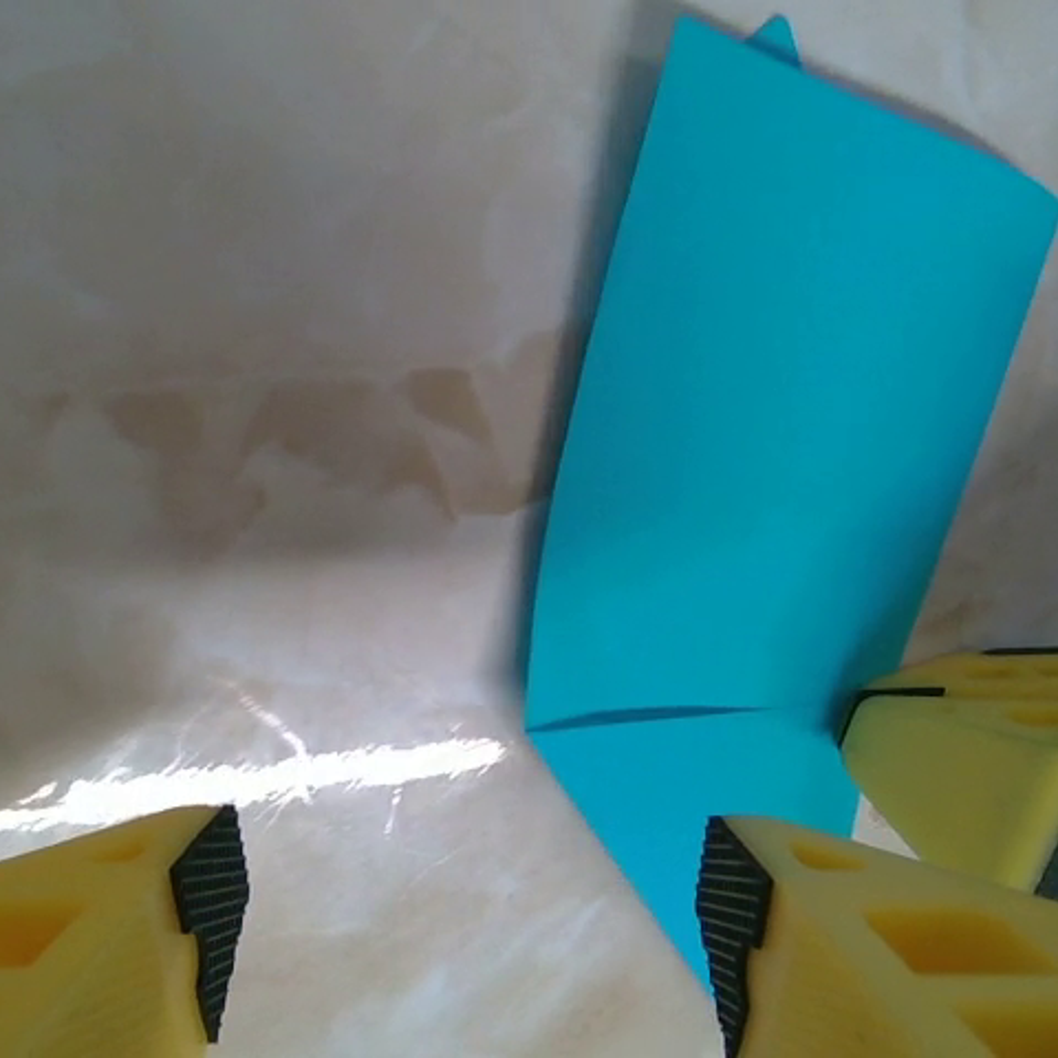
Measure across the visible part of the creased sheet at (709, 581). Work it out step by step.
Actual size ≈ 13.2 cm
Opposite edges: (615, 858), (874, 103)
Size in the image = sqrt((874 - 615)^2 + (858 - 103)^2) = 798 px
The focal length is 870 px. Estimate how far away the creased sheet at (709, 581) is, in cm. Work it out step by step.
Distance from the camera = focal length * actual size / size in the image = 870 * 13.2 / 798 = 14.4 cm
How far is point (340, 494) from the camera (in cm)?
11.2
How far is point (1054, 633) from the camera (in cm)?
20.2
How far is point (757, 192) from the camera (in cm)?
12.9
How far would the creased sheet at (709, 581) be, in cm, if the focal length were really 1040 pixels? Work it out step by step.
Distance from the camera = focal length * actual size / size in the image = 1040 * 13.2 / 798 = 17.2 cm
